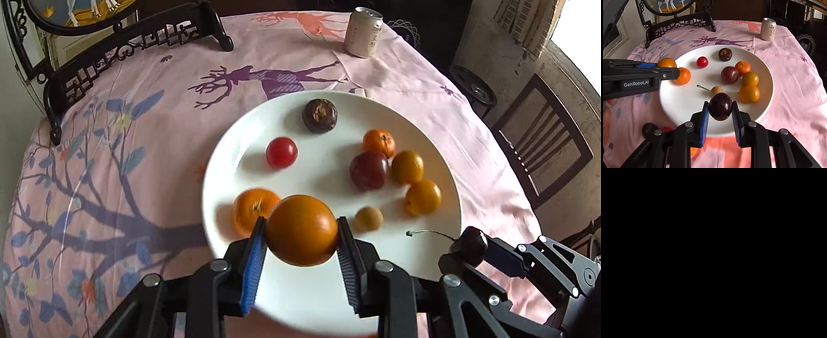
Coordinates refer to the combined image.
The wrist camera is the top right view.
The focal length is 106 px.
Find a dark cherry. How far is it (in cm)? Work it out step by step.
Position in the image: (720, 106)
Endpoints: (711, 98), (730, 114)
Size in the image = √((730 - 711)² + (114 - 98)²) = 25 px
Actual size ≈ 2.7 cm
Distance = focal length · actual size / size in the image = 106 · 2.7 / 25 = 11.4 cm
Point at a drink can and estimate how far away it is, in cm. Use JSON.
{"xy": [768, 29], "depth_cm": 35.9}
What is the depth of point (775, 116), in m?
0.18
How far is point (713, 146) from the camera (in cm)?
15.8
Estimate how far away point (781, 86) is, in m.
0.23
